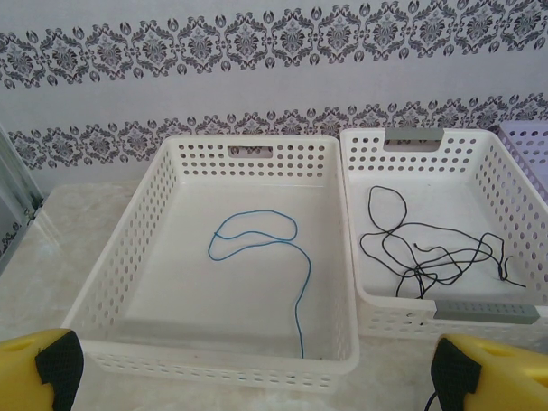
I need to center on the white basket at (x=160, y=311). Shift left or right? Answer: left
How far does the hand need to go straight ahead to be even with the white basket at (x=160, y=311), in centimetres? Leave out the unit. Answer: 25.1
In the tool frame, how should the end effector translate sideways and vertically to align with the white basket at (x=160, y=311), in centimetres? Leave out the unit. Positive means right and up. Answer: (-11.0, -20.2)
